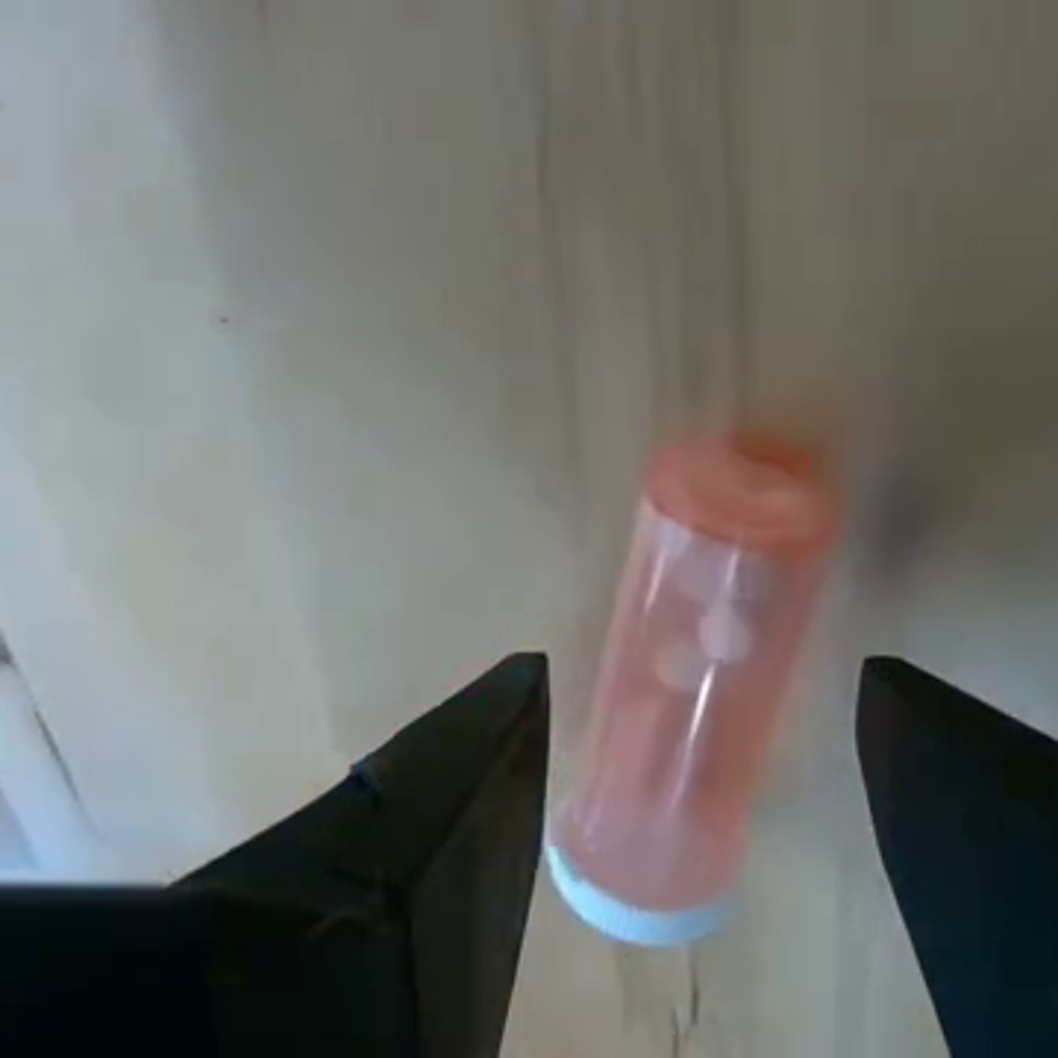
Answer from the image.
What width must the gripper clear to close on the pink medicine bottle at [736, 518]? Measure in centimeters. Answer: About 2.1 cm, judging by the image.
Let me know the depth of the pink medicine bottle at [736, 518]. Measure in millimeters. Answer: It's about 103 mm away.
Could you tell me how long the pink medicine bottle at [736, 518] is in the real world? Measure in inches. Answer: I'd put the pink medicine bottle at [736, 518] at 2.5 in.
